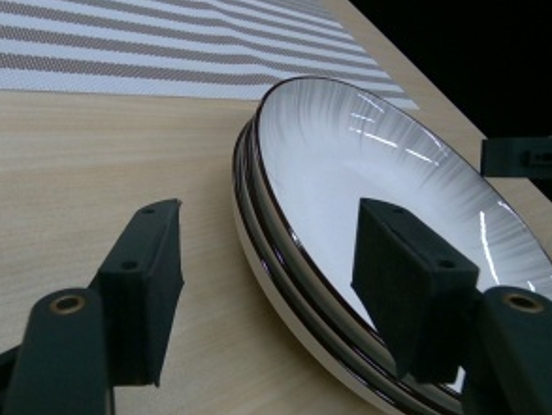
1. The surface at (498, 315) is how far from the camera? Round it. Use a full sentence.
From where the picture was taken, the surface at (498, 315) is about 0.07 m away.
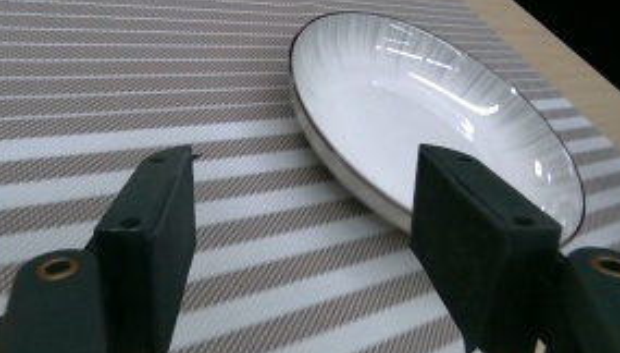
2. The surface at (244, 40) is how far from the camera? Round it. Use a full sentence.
From where the picture was taken, the surface at (244, 40) is about 0.30 m away.
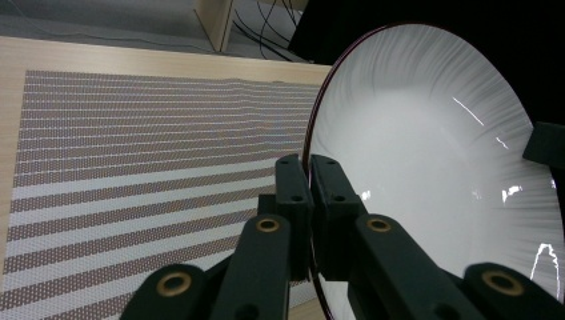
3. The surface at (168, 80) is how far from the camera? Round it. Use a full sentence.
From where the picture was taken, the surface at (168, 80) is about 0.36 m away.
